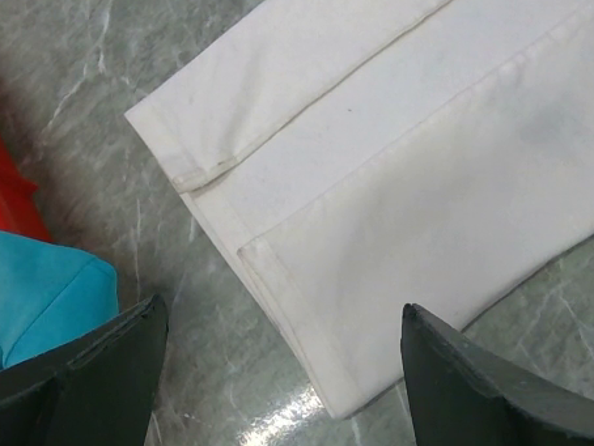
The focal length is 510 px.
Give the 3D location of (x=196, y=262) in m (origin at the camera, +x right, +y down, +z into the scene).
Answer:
(-0.068, 0.027, 0.348)

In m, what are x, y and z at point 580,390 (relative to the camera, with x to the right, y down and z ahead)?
(0.148, 0.087, 0.259)

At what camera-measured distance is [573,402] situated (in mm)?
77

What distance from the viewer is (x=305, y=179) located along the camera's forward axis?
340 millimetres

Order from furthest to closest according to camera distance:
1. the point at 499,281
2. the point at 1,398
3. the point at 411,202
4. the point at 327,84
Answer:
the point at 327,84 → the point at 411,202 → the point at 499,281 → the point at 1,398

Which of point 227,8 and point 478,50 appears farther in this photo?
point 227,8

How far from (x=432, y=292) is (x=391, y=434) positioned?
8.3cm

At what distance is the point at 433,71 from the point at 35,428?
316mm

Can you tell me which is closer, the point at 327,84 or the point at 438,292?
the point at 438,292

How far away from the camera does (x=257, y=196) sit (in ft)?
1.137

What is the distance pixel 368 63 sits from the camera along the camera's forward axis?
35.2 cm

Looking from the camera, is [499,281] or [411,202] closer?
[499,281]

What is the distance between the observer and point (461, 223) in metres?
0.299

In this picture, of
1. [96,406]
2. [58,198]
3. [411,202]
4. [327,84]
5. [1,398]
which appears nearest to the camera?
[1,398]

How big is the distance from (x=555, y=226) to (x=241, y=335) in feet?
0.644

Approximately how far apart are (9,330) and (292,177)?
0.187 meters

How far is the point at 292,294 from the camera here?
0.317m

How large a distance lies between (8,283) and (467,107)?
0.284 meters

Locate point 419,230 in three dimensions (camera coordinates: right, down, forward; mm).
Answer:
(73, 5, 305)

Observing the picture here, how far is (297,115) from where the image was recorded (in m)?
0.356

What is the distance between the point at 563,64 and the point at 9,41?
455 mm

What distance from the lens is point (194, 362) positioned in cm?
32.6

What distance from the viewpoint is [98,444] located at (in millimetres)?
100
